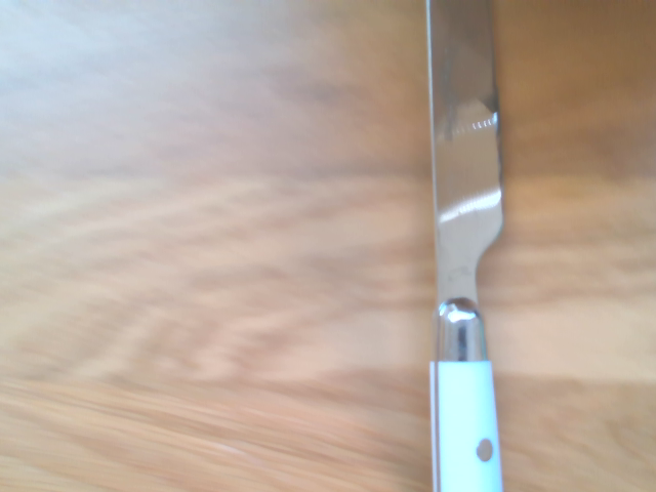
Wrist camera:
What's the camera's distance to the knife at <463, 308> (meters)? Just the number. 0.155
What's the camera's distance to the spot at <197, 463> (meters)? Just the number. 0.155
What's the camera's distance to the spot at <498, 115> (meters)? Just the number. 0.162
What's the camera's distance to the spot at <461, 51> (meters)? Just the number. 0.162
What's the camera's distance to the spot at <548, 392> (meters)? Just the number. 0.157
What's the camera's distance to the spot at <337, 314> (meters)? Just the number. 0.158
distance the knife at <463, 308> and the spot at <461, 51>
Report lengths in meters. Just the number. 0.066
